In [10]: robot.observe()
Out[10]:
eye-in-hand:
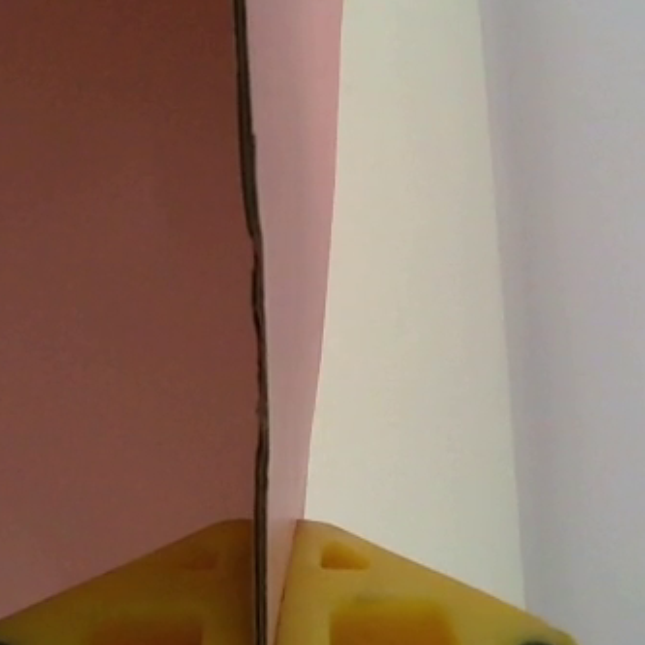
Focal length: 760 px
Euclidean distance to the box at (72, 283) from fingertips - 80 mm.
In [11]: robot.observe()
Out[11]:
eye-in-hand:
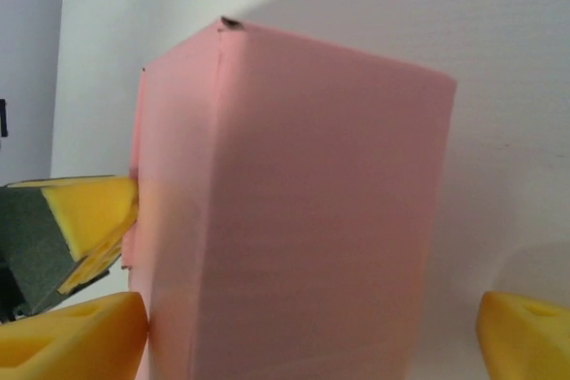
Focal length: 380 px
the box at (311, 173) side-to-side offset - 1 mm left.
